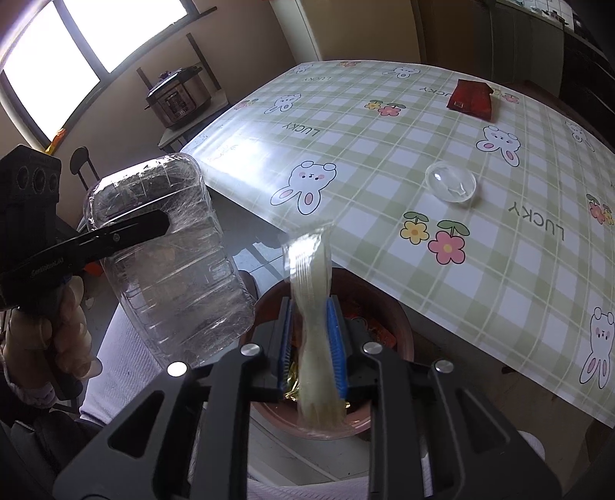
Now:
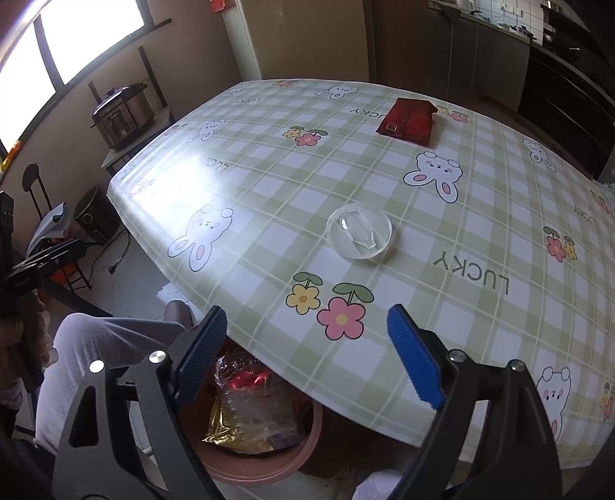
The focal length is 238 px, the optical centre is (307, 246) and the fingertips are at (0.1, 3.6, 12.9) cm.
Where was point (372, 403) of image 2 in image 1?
[477, 319]
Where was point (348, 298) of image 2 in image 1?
[450, 232]
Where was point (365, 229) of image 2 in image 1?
[455, 180]
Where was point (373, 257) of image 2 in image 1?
[465, 202]
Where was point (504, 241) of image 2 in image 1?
[557, 200]
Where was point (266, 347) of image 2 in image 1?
[385, 274]
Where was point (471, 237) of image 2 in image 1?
[533, 194]
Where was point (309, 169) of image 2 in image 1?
[398, 134]
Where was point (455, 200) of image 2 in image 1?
[517, 165]
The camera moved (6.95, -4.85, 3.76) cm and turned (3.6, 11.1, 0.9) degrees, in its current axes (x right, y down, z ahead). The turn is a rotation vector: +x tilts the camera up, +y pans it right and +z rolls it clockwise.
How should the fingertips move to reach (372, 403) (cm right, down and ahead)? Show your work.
In image 1: (477, 319)
Lens distortion: too large to triangulate
Depth by eye ≈ 15.3 cm
Right of the camera ≈ 5.1 cm
Down from the camera ≈ 12.4 cm
Offset = (right, down, depth) - fingertips = (5.1, 12.4, 15.3) - (0.1, 3.6, 12.9) = (5.0, 8.8, 2.4) cm
Between the fingers? no
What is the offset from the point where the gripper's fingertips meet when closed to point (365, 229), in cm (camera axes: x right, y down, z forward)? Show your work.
In image 1: (455, 180)
Lens distortion: too large to triangulate
Depth by eye ≈ 23.7 cm
Right of the camera ≈ 5.9 cm
Down from the camera ≈ -1.8 cm
Offset = (right, down, depth) - fingertips = (5.9, -1.8, 23.7) - (0.1, 3.6, 12.9) = (5.8, -5.4, 10.8) cm
Between the fingers? no
